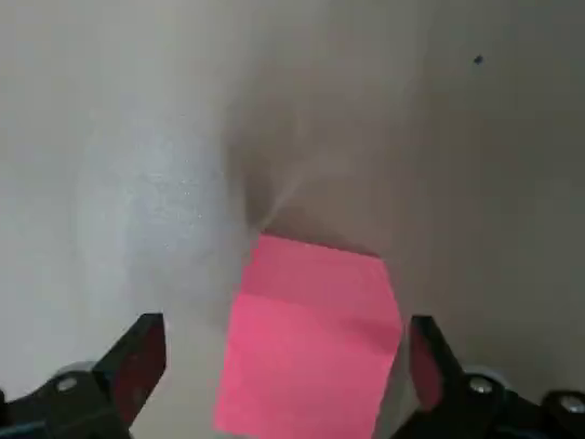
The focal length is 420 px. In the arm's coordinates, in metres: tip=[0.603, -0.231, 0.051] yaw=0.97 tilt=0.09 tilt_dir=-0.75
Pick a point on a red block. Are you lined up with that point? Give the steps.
Red block: pixel (311, 336)
Where the gripper would land: (290, 321)
Error right in the image ~ 0.009 m
Error up in the image ~ 0.004 m
Image right, in the arm's axes = (cos(yaw), sin(yaw)) = (cos(0.97), sin(0.97)) = (0.565, 0.825)
Image up, in the arm's axes = (-sin(yaw), cos(yaw)) = (-0.825, 0.565)
Move = error right * image right + error up * image up = 0.009 * (0.565, 0.825) + 0.004 * (-0.825, 0.565) = (0.002, 0.010) m
New position = tip + move = (0.603, -0.231) + (0.002, 0.010) = (0.605, -0.221) m
Distance to move = sqrt(0.002**2 + 0.010**2) = 0.010 m
Lined up (within 0.02 m)? 0.010 < 0.02, so yes
